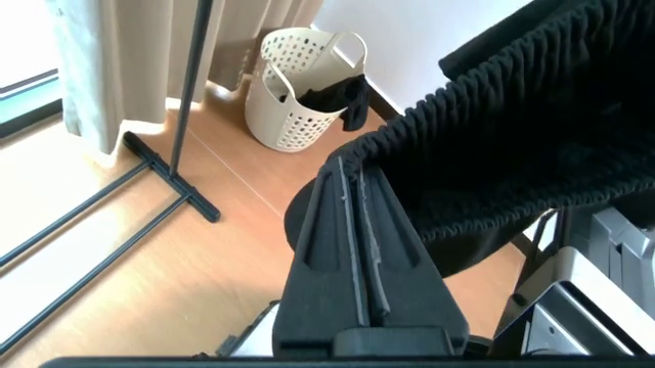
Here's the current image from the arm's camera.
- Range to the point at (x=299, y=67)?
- 1.306 metres or so.
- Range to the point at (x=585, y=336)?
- 0.344 metres or so.
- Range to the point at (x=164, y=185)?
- 1.041 metres or so.
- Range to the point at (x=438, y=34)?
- 1.410 metres or so.
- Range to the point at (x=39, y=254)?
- 0.825 metres or so.
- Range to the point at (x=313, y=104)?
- 1.300 metres or so.
